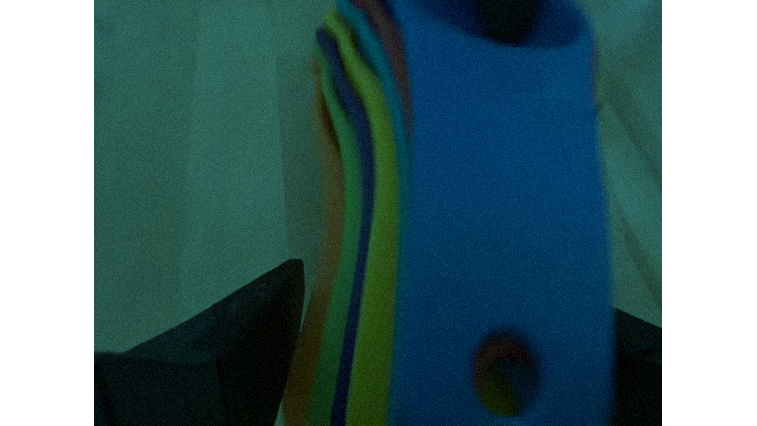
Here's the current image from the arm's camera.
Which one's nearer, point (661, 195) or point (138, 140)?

point (138, 140)

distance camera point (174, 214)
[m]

0.174m

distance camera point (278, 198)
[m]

0.190m

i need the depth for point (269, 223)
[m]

0.182m

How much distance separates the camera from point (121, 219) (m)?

0.167m

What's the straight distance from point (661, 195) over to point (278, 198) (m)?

0.238m

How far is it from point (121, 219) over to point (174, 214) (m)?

0.022m

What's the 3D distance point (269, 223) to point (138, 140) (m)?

0.083m

